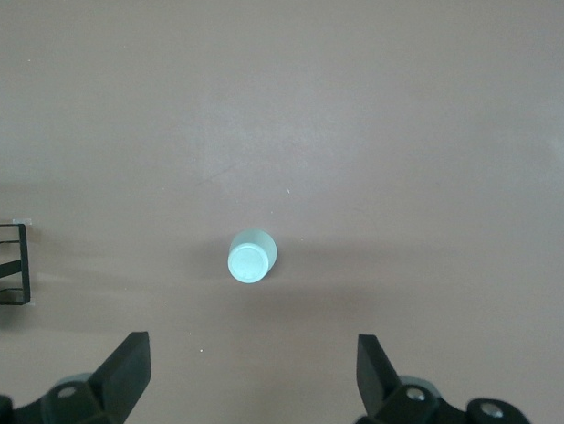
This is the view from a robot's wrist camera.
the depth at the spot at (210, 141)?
55.6 cm.
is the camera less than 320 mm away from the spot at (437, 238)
No.
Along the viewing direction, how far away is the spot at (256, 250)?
48.2 cm.
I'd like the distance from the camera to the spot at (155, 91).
55.0 cm.
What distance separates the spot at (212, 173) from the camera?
56.0 cm.
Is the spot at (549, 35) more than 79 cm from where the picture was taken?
No.
